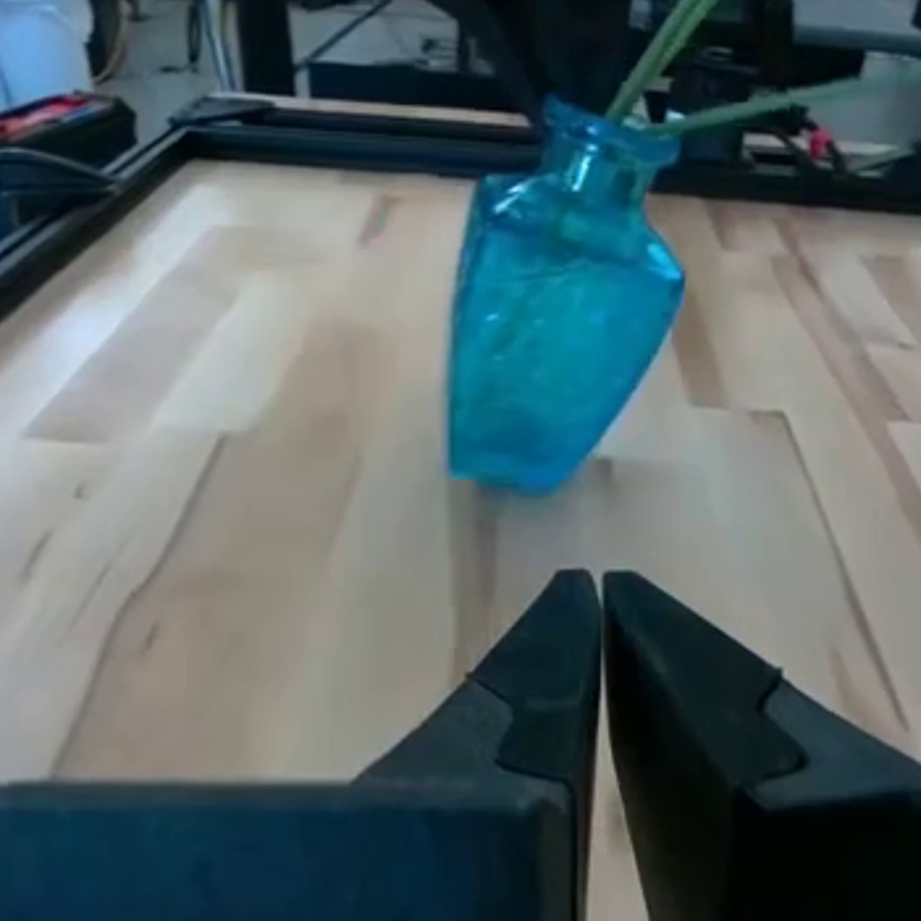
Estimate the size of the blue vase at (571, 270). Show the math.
Real size: about 12.0 cm
Endpoints: (528, 489), (602, 119)
Apparent size = sqrt((602 - 528)^2 + (489 - 119)^2) = 377 px
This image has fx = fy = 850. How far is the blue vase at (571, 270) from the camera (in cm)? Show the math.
Distance from the camera = focal length * real size / apparent size = 850 * 12.0 / 377 = 27.1 cm
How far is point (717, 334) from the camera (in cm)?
42.6
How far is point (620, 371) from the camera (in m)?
0.27
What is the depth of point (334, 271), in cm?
45.4
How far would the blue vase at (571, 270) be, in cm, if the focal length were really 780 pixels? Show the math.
Distance from the camera = focal length * real size / apparent size = 780 * 12.0 / 377 = 24.8 cm
